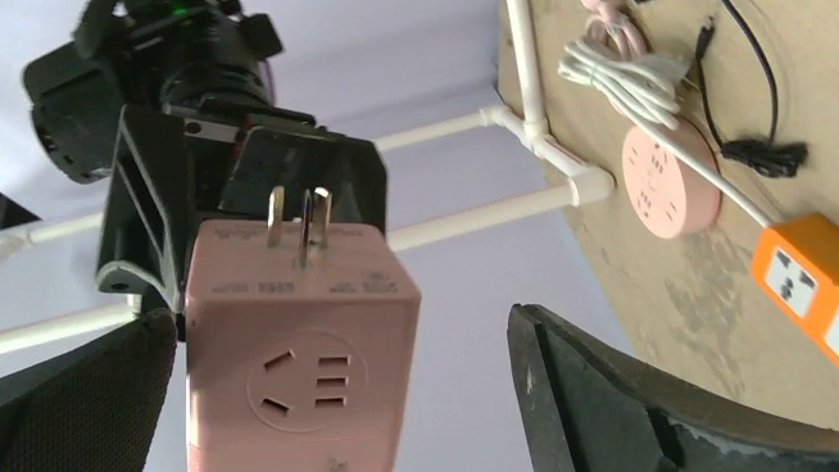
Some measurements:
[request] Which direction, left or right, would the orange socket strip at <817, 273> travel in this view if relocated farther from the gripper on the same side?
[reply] right
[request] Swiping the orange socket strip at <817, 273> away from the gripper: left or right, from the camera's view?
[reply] right
